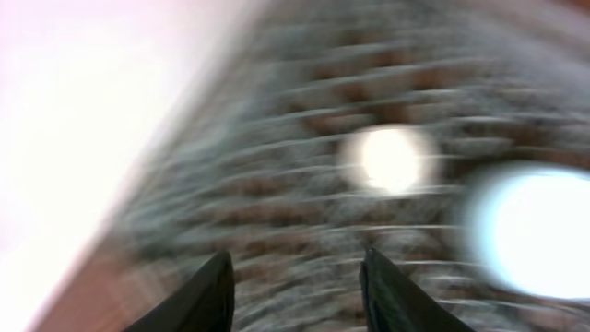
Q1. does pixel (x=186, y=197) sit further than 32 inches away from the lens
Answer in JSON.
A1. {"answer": false}

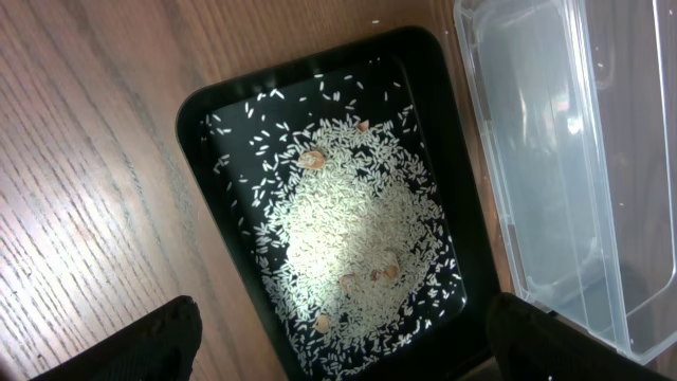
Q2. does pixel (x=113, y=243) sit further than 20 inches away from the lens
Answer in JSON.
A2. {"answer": false}

